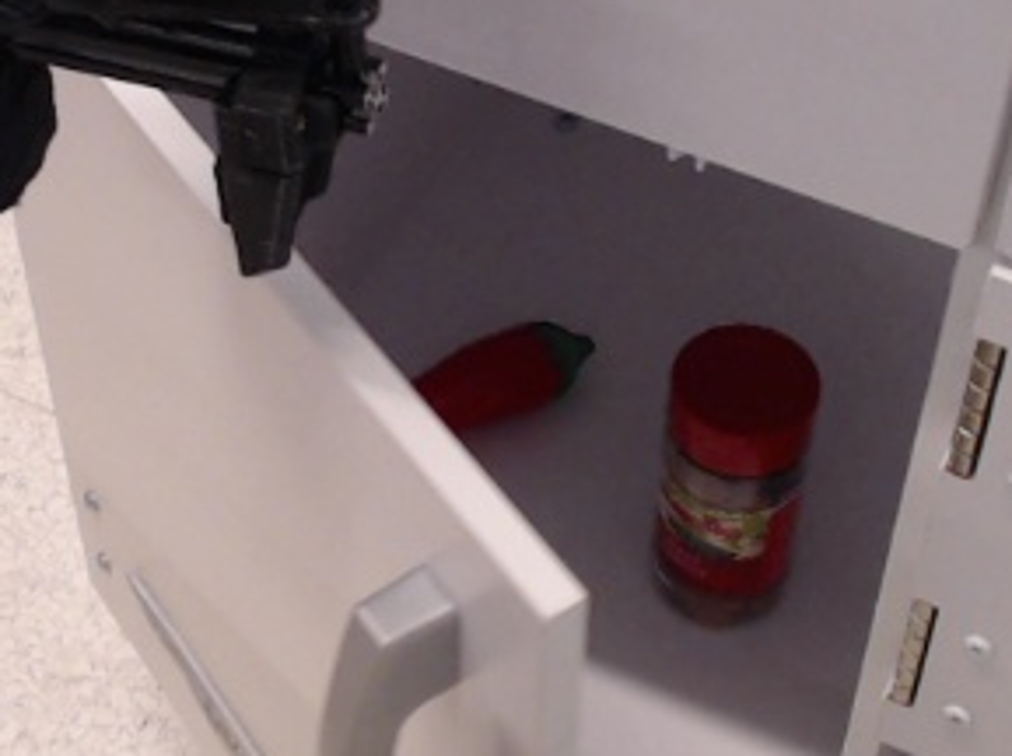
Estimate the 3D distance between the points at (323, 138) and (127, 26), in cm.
4.4
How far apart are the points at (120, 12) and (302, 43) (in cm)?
3.2
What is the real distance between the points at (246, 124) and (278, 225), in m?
0.027
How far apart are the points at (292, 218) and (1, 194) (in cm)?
6.5
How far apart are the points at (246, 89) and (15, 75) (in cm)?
6.5
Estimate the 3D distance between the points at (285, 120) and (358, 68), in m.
0.016
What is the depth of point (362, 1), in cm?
36.0
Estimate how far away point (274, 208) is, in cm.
38.7
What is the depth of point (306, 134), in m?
0.377
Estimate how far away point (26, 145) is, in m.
0.425
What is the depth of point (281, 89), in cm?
36.8
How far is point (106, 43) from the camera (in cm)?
38.3
